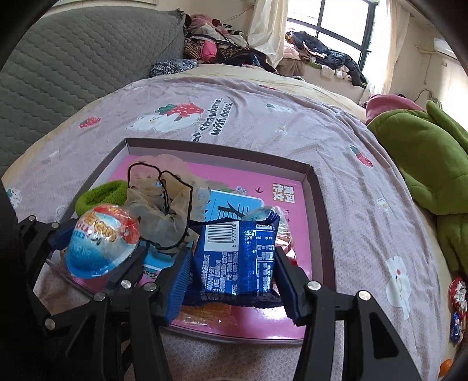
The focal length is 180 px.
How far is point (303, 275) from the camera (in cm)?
8.5
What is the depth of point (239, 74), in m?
0.848
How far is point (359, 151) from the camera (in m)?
0.352
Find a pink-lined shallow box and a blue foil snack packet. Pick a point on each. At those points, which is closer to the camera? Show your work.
Pink-lined shallow box: pixel (285, 183), depth ≈ 24.8 cm
Blue foil snack packet: pixel (233, 265), depth ≈ 10.1 cm
Compare the depths: 10.1 < 24.8
Answer: blue foil snack packet
